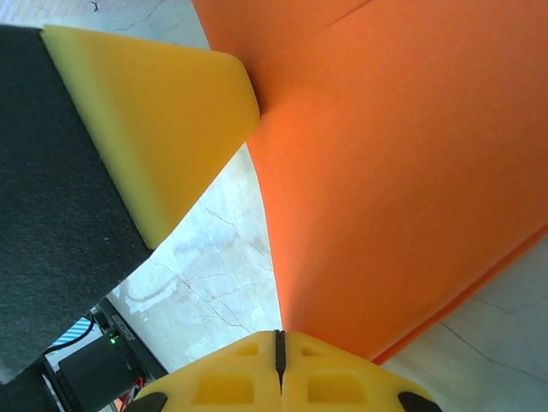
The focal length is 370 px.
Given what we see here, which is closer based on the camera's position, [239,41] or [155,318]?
[239,41]

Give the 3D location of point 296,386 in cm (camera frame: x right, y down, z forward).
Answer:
(0.4, 3.2, 6.4)

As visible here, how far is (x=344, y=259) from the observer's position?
79mm

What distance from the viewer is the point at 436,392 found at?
3.06 inches

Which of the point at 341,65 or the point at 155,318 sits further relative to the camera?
the point at 155,318

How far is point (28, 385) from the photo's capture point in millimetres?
306

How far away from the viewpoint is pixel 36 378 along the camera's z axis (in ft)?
1.024

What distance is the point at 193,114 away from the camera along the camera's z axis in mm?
64

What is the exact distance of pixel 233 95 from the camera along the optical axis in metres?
0.073

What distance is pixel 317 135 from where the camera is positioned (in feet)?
0.240

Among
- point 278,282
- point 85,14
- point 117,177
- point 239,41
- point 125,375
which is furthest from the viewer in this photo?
point 125,375

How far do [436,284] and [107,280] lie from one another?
5.7cm

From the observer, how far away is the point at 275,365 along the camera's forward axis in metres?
0.071

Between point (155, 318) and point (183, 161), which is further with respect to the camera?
point (155, 318)

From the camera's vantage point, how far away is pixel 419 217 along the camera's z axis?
0.207ft

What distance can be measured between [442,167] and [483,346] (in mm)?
34

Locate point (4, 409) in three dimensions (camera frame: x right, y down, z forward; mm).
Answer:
(-217, 163, 290)

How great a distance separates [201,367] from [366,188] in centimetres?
4.7

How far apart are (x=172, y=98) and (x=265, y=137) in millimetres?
29

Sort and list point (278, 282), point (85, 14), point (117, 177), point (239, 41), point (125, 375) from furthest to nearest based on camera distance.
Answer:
point (125, 375), point (85, 14), point (278, 282), point (239, 41), point (117, 177)

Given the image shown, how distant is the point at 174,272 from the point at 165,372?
20.5 centimetres

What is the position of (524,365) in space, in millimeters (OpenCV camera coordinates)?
(42, 27, 60)
